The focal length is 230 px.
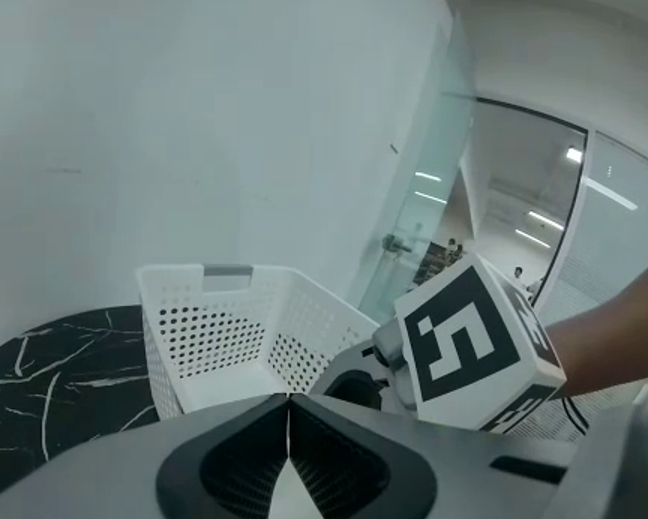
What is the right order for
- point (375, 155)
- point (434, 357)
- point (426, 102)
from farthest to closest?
point (426, 102) → point (375, 155) → point (434, 357)

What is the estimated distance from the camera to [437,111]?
1.118m

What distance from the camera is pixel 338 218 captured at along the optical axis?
882 millimetres

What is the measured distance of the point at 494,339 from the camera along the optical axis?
0.085 m

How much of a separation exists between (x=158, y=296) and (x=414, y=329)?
0.270m

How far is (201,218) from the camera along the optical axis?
1.579 feet

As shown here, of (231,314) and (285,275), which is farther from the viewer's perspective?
(285,275)

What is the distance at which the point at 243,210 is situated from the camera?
562mm

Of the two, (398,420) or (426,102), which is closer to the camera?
(398,420)

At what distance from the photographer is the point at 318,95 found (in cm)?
58.4

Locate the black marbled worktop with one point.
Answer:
(33,378)

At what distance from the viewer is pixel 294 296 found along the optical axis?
39.2cm

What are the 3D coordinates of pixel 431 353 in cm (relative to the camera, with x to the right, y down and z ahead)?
(5.6, 4.7, 10.7)

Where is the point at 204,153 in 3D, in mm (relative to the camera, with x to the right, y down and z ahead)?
(-250, -236, 429)

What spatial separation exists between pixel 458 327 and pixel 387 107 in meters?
0.992

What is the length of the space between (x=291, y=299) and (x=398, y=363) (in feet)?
0.923

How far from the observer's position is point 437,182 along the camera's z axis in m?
1.376

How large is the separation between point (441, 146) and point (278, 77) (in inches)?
45.96
